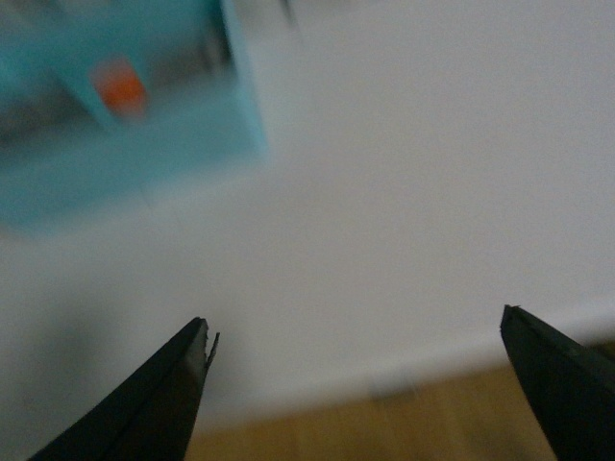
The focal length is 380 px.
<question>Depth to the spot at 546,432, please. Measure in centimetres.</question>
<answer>9 cm.</answer>
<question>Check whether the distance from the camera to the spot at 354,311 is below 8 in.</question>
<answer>No.</answer>
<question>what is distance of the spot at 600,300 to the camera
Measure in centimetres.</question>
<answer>30 cm.</answer>
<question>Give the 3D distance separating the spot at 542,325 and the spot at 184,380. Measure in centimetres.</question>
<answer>8 cm.</answer>
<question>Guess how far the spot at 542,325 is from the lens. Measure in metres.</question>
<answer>0.09 m.</answer>
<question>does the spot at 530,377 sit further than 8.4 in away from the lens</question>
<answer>No.</answer>
